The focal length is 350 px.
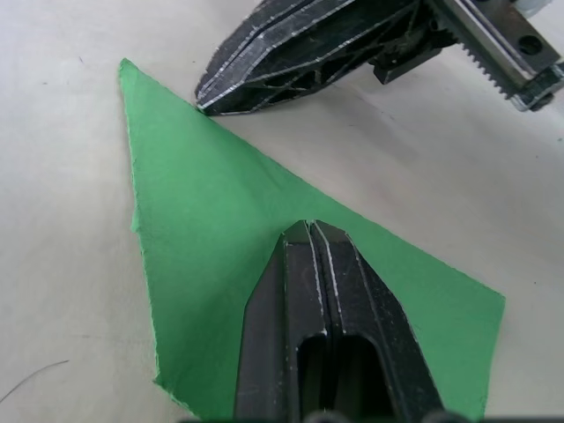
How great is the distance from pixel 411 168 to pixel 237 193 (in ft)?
0.240

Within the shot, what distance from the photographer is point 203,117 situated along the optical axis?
10.6 centimetres

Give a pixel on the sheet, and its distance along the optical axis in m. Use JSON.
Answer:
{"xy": [203, 221], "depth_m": 0.092}

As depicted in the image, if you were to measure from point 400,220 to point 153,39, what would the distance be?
10.6cm

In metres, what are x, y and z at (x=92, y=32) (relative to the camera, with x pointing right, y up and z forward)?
(-0.062, 0.059, 0.112)

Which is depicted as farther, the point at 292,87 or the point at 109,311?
the point at 292,87

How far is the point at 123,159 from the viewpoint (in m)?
0.095

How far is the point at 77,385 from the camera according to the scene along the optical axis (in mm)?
72

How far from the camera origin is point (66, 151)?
9.2cm

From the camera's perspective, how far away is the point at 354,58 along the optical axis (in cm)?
11.1

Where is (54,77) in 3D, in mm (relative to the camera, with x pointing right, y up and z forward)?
(-67, 39, 101)

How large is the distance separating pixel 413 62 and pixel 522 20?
0.037 metres

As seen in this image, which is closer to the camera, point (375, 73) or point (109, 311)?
point (109, 311)

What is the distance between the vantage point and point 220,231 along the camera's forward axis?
9.2 cm

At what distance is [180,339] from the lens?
7.7 cm

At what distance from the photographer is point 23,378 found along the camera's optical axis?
0.232 ft

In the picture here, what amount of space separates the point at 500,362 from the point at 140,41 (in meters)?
0.156
